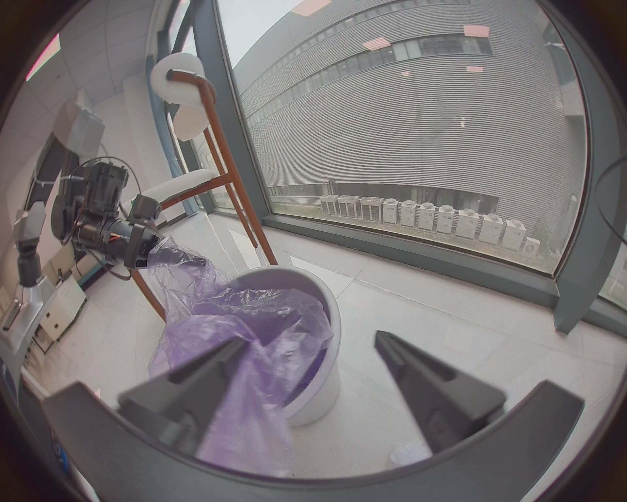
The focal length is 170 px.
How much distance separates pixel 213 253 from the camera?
0.96 meters

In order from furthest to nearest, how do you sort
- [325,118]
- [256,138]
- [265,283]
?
1. [256,138]
2. [325,118]
3. [265,283]

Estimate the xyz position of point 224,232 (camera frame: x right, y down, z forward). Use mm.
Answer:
(-688, -153, 1241)

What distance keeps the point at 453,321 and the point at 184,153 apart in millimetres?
2653

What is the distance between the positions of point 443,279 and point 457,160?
0.34 metres

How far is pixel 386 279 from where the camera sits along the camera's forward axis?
1.637 feet

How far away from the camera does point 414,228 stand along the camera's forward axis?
0.54 meters

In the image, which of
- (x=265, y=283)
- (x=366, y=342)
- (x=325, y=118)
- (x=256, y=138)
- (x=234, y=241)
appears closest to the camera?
(x=265, y=283)

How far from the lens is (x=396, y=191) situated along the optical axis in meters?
0.51

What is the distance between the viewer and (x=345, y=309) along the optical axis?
17.65 inches

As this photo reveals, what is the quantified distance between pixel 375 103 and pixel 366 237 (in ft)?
1.49

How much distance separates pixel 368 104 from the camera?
0.40 metres

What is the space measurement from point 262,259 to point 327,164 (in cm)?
50.7

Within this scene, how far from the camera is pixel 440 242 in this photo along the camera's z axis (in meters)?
0.48

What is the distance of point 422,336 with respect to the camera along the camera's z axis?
326mm

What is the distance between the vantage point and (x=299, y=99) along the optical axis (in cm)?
53.7

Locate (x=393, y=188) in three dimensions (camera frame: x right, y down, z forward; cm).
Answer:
(27.3, -21.2, 51.6)

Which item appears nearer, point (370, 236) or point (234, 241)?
point (370, 236)

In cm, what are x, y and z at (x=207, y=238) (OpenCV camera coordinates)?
(-84.6, -11.0, 123.3)

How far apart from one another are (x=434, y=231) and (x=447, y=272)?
142 mm

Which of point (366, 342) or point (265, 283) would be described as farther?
point (366, 342)

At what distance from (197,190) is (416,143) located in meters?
0.67
